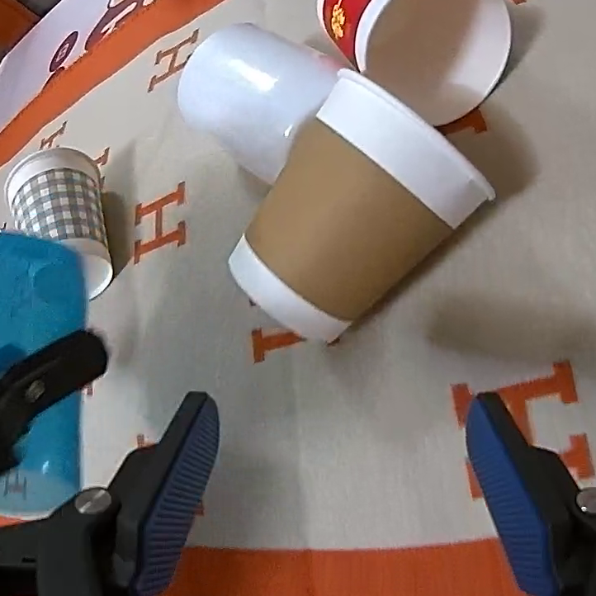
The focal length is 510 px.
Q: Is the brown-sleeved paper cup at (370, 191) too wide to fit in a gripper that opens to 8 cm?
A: no
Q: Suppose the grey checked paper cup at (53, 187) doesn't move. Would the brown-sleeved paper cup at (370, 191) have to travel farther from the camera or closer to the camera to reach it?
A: farther
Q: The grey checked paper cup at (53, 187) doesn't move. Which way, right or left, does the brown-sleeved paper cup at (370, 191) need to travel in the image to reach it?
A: left
